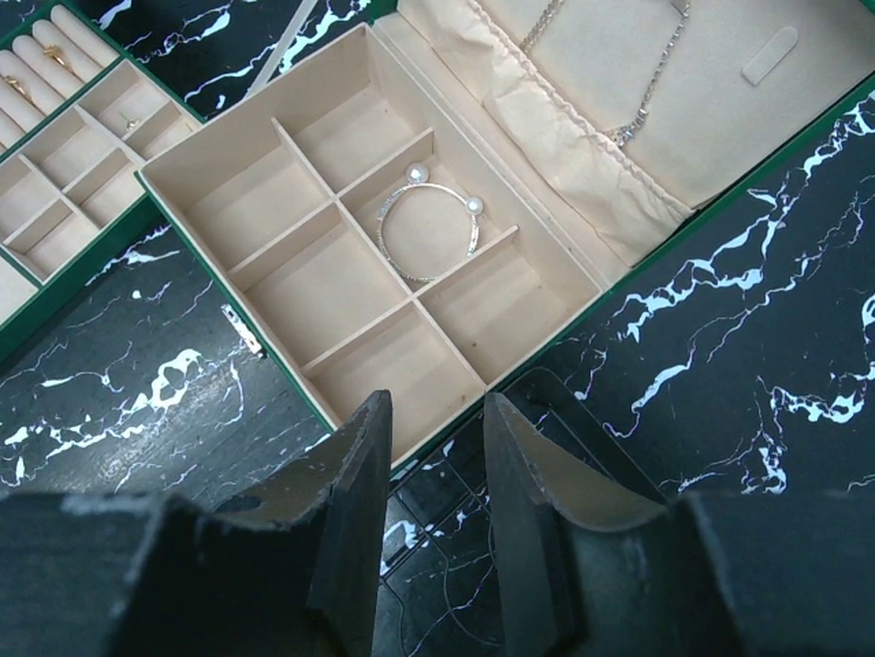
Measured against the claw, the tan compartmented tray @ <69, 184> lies left.
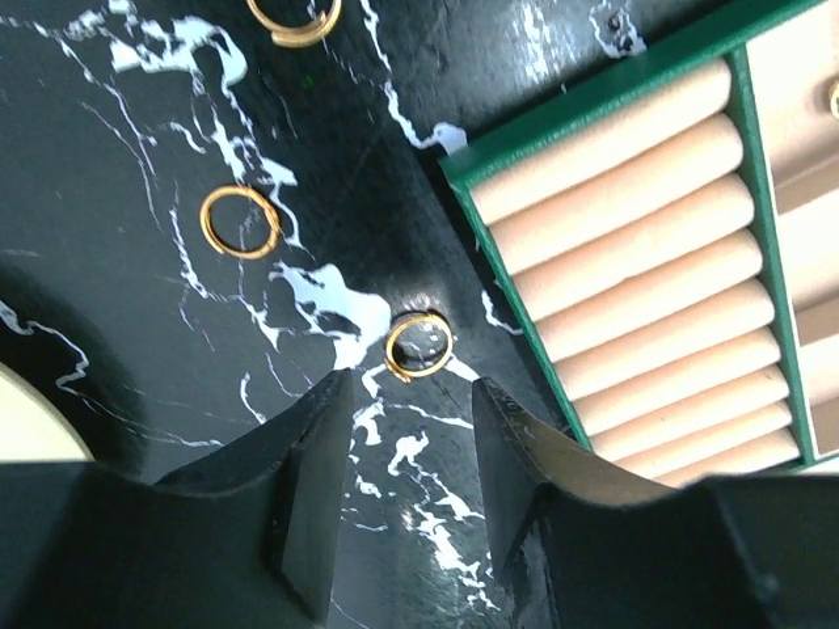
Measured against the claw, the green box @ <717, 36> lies right.
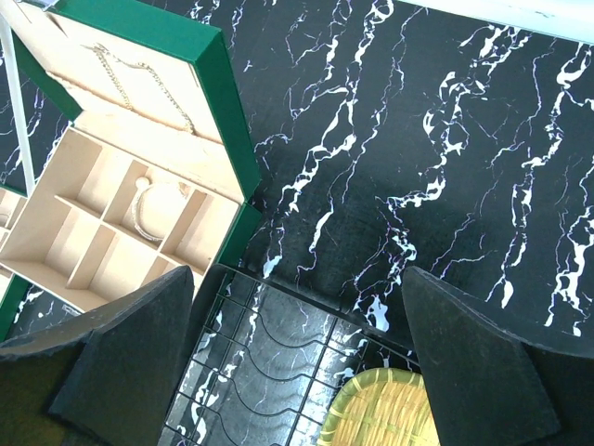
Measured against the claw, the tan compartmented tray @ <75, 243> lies left.
